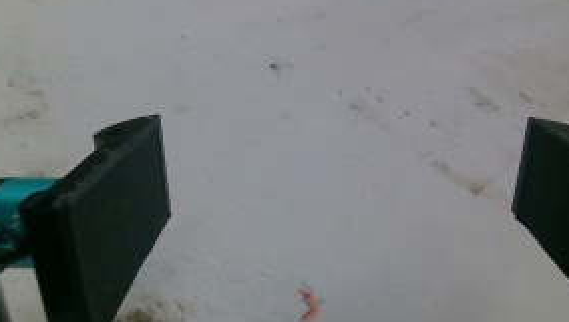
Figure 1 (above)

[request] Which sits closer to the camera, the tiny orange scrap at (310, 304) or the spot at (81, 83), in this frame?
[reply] tiny orange scrap at (310, 304)
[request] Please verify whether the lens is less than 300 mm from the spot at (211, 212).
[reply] yes
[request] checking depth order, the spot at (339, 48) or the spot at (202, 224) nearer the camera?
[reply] spot at (202, 224)
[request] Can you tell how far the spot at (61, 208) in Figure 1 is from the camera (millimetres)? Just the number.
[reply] 65
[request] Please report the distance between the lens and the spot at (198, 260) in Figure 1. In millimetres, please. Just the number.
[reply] 145
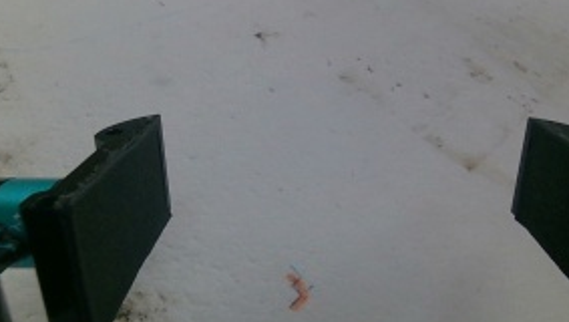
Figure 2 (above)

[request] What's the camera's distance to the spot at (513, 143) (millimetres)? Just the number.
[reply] 191
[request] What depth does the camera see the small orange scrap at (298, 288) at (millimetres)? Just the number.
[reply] 132
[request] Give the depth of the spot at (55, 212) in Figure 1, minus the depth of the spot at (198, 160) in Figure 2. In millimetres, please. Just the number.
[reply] -96
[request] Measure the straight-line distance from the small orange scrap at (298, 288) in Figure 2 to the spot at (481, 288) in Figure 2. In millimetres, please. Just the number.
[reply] 60
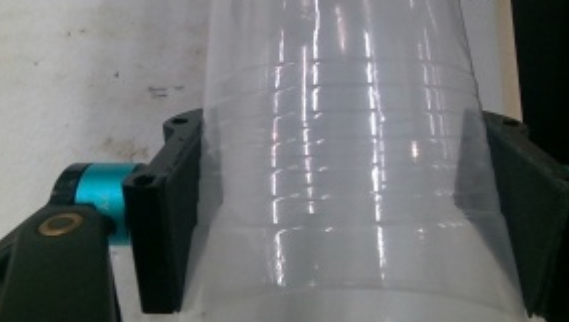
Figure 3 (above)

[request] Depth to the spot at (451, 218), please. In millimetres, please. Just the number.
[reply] 76
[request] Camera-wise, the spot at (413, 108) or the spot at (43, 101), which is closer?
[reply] spot at (413, 108)
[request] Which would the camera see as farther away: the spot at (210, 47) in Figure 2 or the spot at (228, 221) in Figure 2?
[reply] spot at (210, 47) in Figure 2
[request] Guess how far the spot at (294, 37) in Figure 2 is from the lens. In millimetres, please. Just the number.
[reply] 228
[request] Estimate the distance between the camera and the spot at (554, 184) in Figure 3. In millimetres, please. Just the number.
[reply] 71
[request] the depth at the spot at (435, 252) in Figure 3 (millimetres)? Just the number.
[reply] 72
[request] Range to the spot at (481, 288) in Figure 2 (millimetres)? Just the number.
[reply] 140
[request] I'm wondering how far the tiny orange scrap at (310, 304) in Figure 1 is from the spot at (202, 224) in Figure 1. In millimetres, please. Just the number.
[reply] 47
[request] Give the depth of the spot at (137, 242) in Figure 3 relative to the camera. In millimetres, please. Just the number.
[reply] 77
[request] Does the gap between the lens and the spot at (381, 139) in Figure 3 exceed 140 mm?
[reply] no
